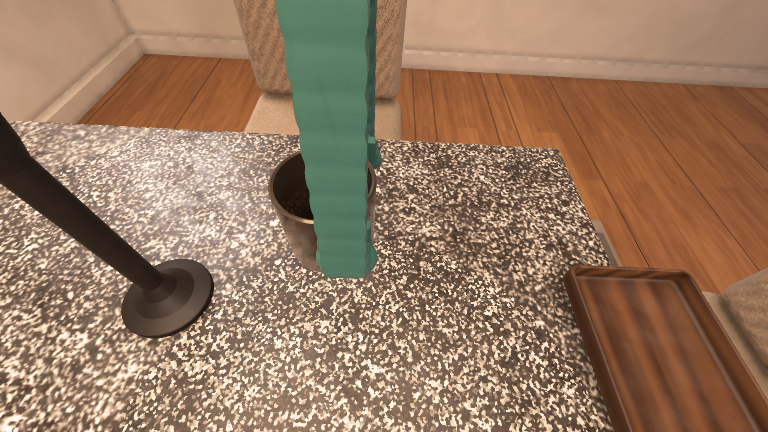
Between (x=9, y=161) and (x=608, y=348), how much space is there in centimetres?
71.1

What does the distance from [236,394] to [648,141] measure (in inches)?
100.20

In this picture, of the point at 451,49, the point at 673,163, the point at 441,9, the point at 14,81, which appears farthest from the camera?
the point at 451,49

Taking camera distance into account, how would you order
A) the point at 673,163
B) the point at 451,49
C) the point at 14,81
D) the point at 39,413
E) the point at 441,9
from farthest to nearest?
1. the point at 451,49
2. the point at 441,9
3. the point at 673,163
4. the point at 14,81
5. the point at 39,413

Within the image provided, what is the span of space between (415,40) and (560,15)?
3.227ft

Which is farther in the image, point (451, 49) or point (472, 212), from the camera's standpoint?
point (451, 49)

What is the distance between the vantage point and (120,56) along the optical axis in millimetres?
2168

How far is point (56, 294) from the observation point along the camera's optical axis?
489mm

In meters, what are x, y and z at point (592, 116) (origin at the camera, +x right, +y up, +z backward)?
(1.402, 0.669, -2.147)

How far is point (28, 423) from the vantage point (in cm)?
39.1

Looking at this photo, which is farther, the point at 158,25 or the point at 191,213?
the point at 158,25

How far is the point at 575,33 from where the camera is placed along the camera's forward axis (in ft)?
7.39

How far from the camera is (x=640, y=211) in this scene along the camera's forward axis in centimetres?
165.3

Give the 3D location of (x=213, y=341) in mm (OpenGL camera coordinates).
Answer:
(-245, -180, -458)

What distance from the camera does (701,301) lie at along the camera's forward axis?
1.631 feet

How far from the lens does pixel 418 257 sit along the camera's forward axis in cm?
55.7

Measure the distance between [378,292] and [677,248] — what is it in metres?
1.73

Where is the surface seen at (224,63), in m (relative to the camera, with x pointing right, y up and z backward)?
(-1.173, 1.122, -2.348)

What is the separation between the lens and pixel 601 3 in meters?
2.10

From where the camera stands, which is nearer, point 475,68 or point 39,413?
point 39,413

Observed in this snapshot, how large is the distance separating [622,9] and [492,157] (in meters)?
2.31

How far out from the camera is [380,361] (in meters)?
0.45

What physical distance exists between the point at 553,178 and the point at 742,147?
2.34 m
